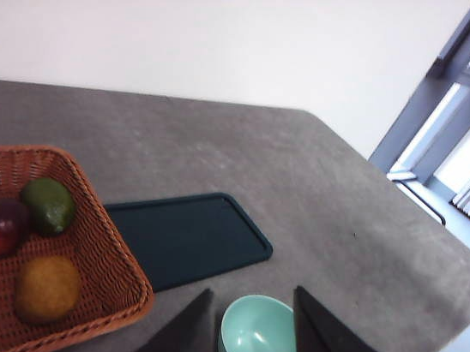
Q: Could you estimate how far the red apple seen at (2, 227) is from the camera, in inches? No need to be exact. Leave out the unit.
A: 16
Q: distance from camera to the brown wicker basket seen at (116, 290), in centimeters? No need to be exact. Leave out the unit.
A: 44
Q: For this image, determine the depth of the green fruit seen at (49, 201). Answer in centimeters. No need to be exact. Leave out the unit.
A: 46
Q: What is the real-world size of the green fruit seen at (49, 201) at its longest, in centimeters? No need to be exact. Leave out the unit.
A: 7
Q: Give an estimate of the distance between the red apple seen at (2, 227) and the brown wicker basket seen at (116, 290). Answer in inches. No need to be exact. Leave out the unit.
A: 5
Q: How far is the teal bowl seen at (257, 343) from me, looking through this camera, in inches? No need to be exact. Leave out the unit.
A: 20
